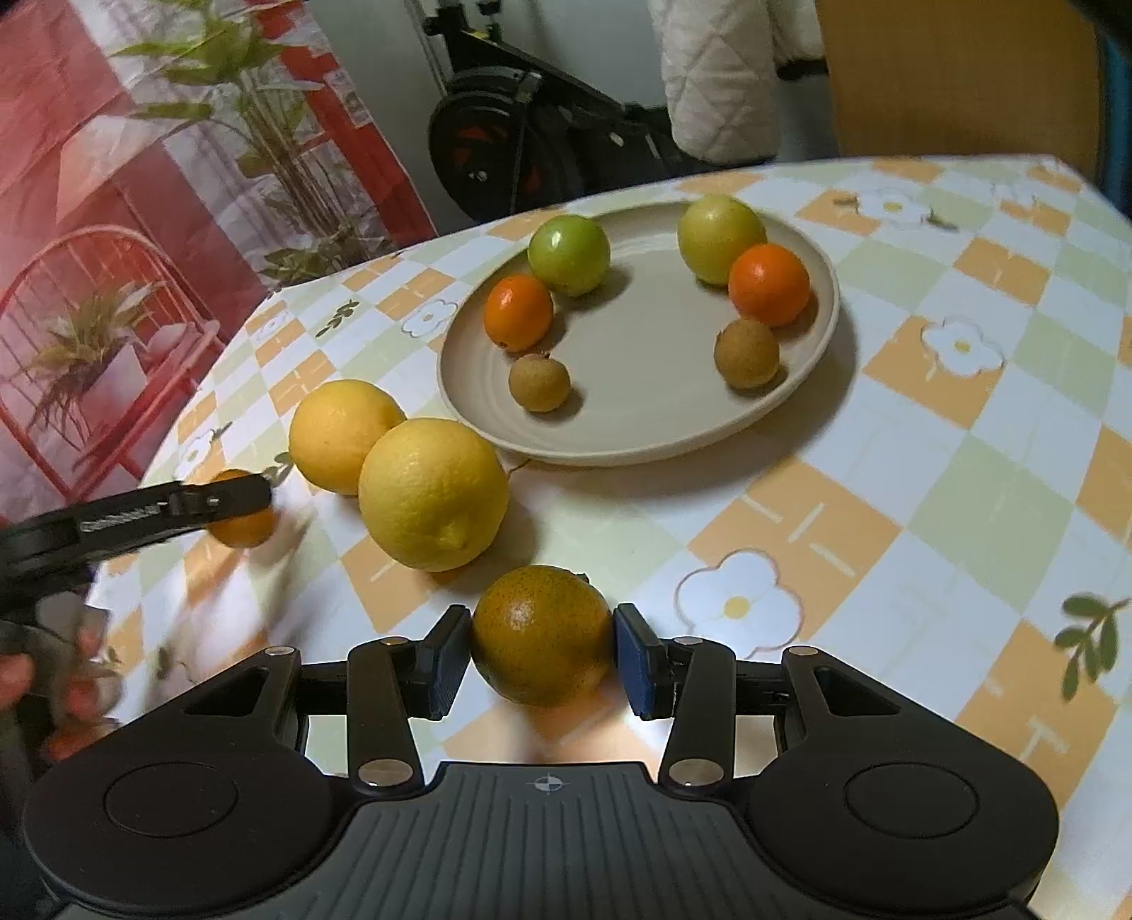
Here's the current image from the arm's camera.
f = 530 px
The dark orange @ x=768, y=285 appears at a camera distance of 8 inches.
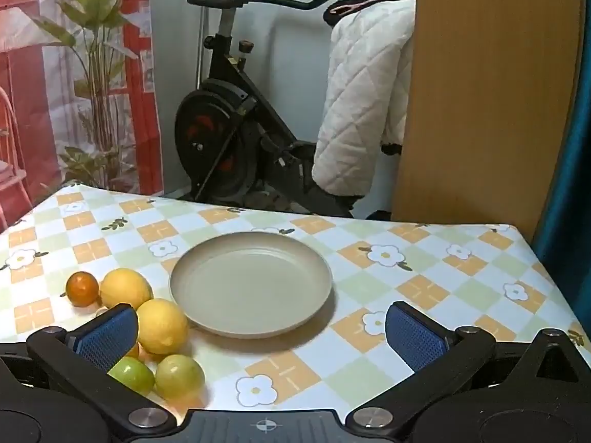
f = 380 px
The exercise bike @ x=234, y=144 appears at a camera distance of 56 inches.
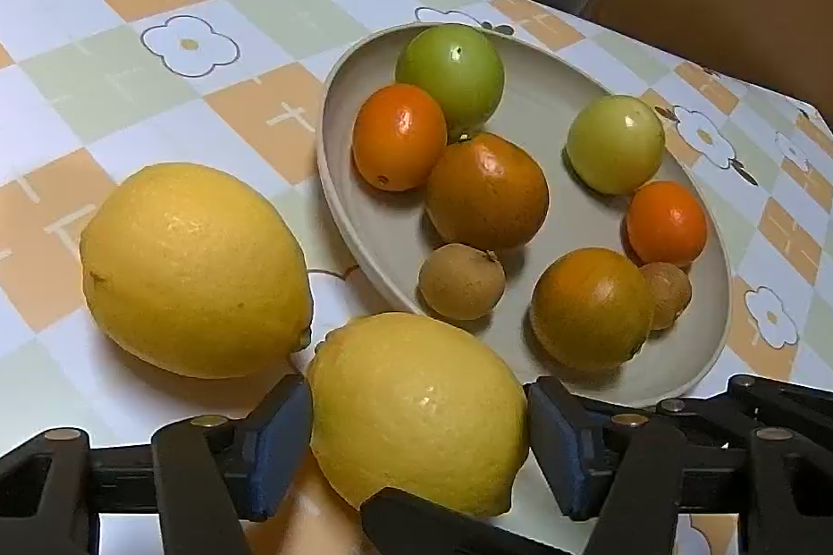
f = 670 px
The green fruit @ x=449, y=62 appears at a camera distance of 10 inches.
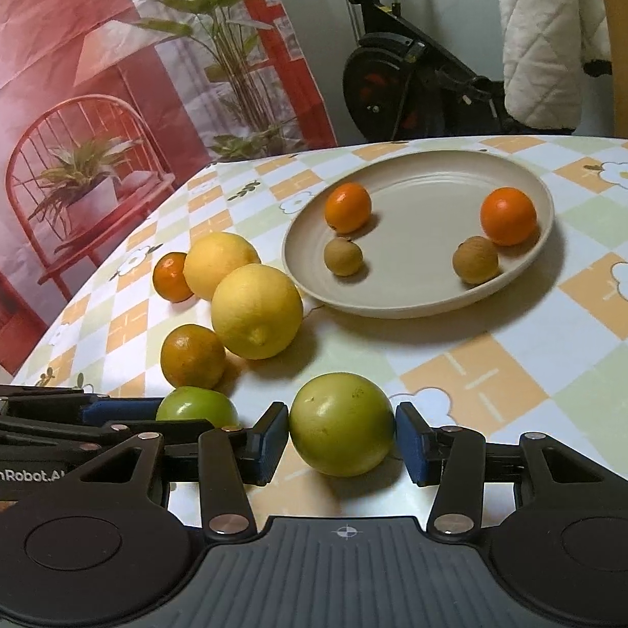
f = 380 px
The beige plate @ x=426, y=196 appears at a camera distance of 12 inches.
